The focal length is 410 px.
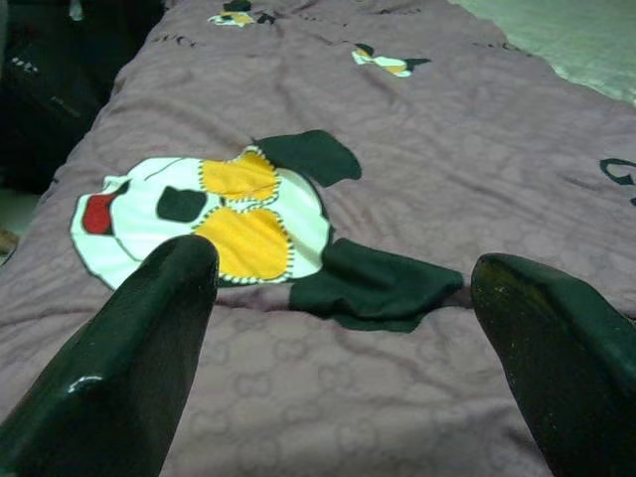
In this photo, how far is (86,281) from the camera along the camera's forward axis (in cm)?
24.5

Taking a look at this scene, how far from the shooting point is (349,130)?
41.9 centimetres

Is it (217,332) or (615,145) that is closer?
(217,332)

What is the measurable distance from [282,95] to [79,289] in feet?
1.060

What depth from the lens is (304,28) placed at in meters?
0.704

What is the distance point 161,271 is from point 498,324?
0.235 ft

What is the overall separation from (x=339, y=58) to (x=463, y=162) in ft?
0.995

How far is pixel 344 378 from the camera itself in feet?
0.599

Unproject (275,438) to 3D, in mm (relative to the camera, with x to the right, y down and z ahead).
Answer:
(-17, 76, 153)

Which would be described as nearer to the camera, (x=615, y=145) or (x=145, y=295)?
(x=145, y=295)

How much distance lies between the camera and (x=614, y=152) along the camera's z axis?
0.405 metres

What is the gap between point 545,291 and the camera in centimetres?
7.4

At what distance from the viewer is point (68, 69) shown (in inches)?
37.35

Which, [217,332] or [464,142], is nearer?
[217,332]

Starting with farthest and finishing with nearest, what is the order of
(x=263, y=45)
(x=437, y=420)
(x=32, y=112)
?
(x=32, y=112)
(x=263, y=45)
(x=437, y=420)

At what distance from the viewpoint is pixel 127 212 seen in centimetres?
30.1

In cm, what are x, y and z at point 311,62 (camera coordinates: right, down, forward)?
(-1.2, -24.7, 56.8)

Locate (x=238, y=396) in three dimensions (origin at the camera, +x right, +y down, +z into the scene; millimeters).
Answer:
(-35, 68, 173)

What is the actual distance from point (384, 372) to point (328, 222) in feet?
0.448

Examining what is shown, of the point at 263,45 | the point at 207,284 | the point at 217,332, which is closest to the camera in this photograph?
the point at 207,284

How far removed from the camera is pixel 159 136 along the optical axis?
392 millimetres

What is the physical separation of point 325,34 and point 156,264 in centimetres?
70.4

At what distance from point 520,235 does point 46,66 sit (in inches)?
41.10
